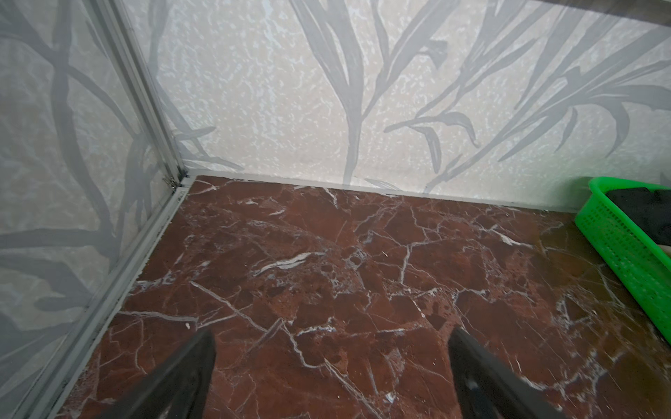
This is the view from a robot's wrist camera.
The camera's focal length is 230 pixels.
Pixel column 334, row 404: more than 20 inches from the lens or not?
Nope
Checking: how far is pixel column 66, row 237 from my camera right now? Don't use digits.
Thirteen inches
Could you estimate how far pixel column 290, row 180 is from the camera? Don't use digits.
Twenty-one inches
Is pixel column 166, row 405 farther from the camera than pixel column 523, row 265, or is it the other way around?
Pixel column 523, row 265
Depth of pixel column 214, row 272 from the viewer? Don't use digits.
Fifteen inches
